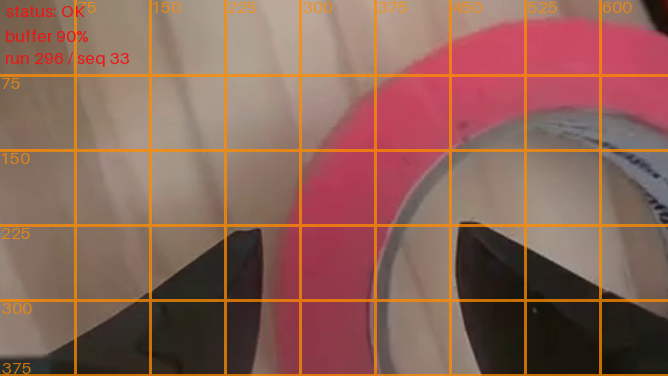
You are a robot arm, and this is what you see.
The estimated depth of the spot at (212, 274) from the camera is 7.9 cm.
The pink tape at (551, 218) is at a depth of 13.2 cm.
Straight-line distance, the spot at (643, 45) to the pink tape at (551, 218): 4.5 cm.
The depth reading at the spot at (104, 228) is 12.0 cm.
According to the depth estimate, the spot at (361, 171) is 10.0 cm from the camera.
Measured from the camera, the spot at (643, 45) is 10.4 cm away.
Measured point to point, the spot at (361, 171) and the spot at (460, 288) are 2.9 cm apart.
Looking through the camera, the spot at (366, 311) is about 10.1 cm away.
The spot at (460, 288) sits 10.5 cm from the camera.
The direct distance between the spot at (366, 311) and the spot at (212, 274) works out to 3.4 cm.
